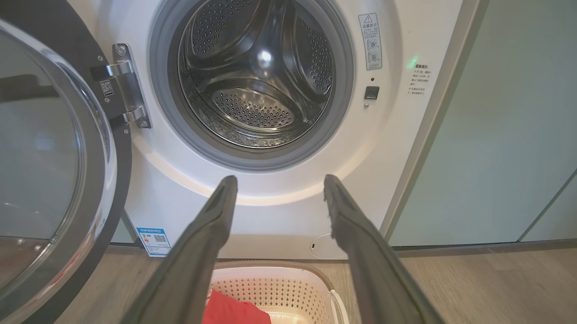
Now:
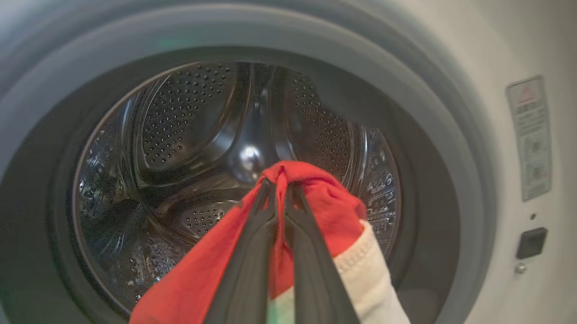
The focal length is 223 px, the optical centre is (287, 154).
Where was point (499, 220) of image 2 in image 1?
[355, 76]
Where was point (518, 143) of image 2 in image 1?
[364, 41]
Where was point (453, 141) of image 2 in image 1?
[333, 35]
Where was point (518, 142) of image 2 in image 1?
[364, 41]
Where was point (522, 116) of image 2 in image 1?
[365, 29]
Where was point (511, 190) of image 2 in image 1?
[361, 63]
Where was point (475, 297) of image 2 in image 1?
[344, 113]
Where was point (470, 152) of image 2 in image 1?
[341, 41]
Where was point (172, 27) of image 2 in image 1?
out of view
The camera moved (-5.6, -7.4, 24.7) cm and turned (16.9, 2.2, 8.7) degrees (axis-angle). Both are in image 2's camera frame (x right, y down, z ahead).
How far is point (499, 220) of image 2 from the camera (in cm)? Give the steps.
In image 1: (355, 76)
Lens distortion: too large to triangulate
Estimated depth ≈ 14.1 cm
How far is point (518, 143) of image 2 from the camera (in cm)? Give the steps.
In image 1: (364, 41)
Lens distortion: too large to triangulate
Estimated depth ≈ 12.7 cm
